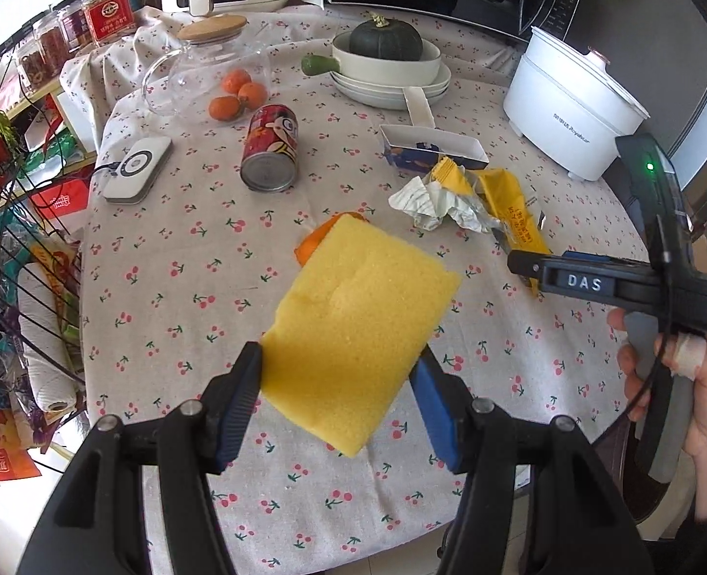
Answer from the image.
**Along the camera's optical axis, how much farther is the spot at pixel (154, 127) than the spot at pixel (291, 325)?
(A) 173 millimeters (B) 92 millimeters**
A

**Which lies at the greater depth: the spot at pixel (195, 392) or the spot at pixel (423, 150)?
(A) the spot at pixel (195, 392) (B) the spot at pixel (423, 150)**
B

**Q: distance between the spot at pixel (291, 325) and the spot at pixel (532, 348)?
(A) 106 millimeters (B) 216 millimeters (C) 151 millimeters (D) 308 millimeters**
B

**depth from camera for the spot at pixel (157, 122)
(A) 294 millimeters (B) 141 millimeters**
A

**Calculate the distance from the spot at pixel (423, 150) to the spot at pixel (195, 392).
(A) 264 millimeters (B) 156 millimeters**
A

